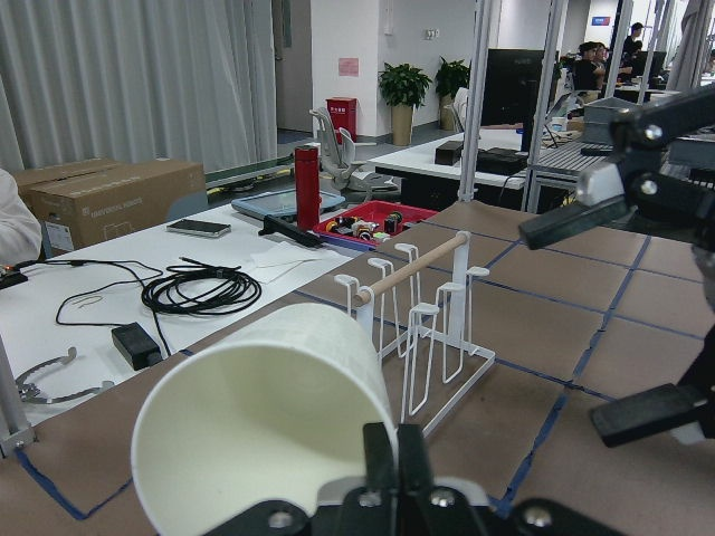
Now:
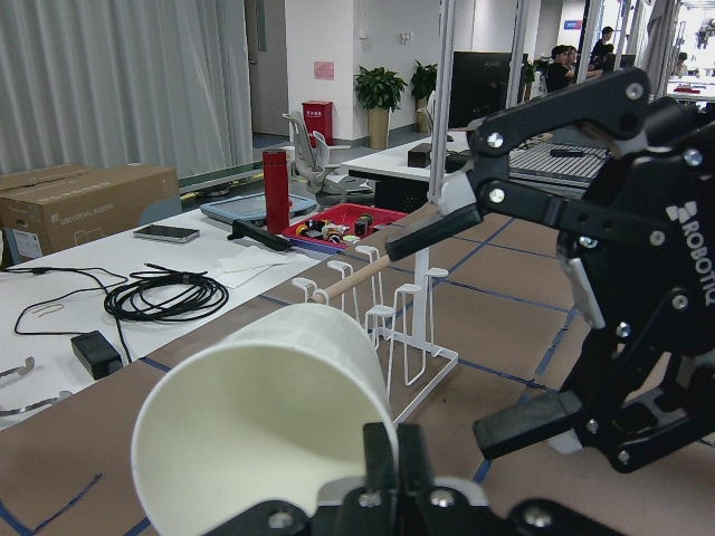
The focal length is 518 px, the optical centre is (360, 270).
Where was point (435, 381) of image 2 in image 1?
[472, 380]
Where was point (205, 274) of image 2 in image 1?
[238, 268]
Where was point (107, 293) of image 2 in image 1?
[144, 285]
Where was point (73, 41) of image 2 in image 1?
[104, 38]
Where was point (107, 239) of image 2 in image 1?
[142, 233]
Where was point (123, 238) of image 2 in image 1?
[158, 232]
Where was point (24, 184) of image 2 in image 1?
[56, 178]
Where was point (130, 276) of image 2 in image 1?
[165, 269]
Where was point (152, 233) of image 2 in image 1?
[184, 228]
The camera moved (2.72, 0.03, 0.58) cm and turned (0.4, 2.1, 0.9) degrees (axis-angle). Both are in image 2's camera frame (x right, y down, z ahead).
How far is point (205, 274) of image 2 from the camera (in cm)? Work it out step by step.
In image 1: (238, 268)
Lens distortion: small
Without the rotation = (238, 268) rotated by (-0.4, -2.1, -0.9) degrees = (218, 274)
Disparity in x = 218 - 205 = 13 px
Pixels from centre = 218 - 360 = -142 px
Depth = (focal length · move right - pixels from centre · move ahead) / disparity = (518 · 2.72 - (-142) · 0.58) / 13 = (1408.96 - (-82.36)) / 13 = 1491.32 / 13 = 114.7 cm
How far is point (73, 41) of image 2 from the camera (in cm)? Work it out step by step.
In image 1: (104, 38)
Lens distortion: small
Without the rotation = (104, 38) rotated by (-0.4, -2.1, -0.9) degrees = (77, 42)
Disparity in x = 77 - 73 = 4 px, too small to triangulate
Depth ≈ 332.8 cm
